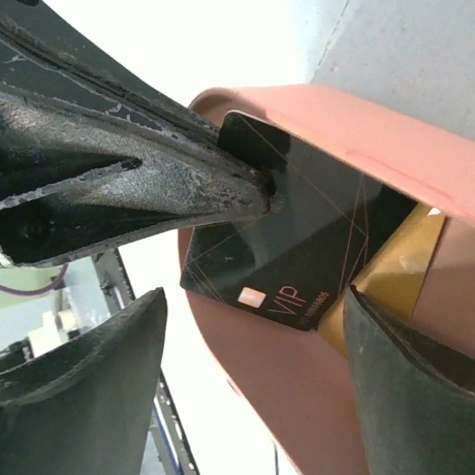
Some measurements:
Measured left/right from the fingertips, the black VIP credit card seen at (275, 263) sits 0.3 inches to the right.
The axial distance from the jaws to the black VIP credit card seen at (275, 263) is 0.5 inches.
